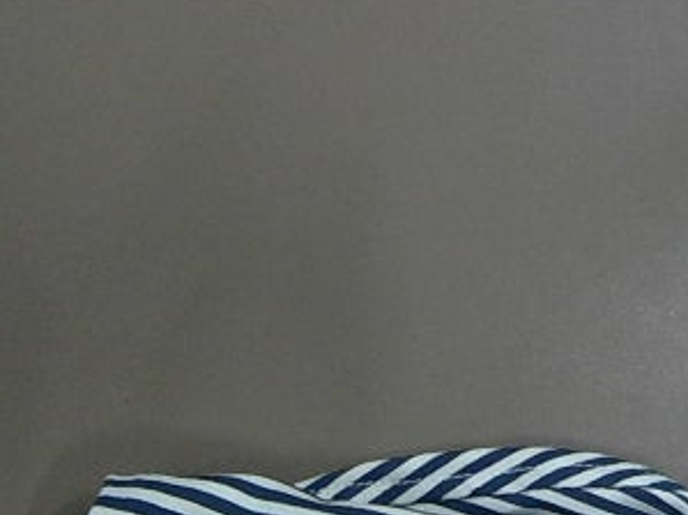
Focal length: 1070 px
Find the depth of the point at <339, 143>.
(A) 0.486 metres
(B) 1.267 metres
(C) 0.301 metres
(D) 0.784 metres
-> C
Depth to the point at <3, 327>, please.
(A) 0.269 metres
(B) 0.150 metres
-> A
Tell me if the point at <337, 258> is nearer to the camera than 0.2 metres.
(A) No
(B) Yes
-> A
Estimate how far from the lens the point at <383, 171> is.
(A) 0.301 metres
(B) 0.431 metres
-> A
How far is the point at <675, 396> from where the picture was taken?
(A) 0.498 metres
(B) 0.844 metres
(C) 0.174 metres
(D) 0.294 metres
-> D
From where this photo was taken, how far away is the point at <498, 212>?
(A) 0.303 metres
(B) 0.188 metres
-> A
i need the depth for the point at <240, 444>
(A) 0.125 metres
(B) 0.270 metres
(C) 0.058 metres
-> B
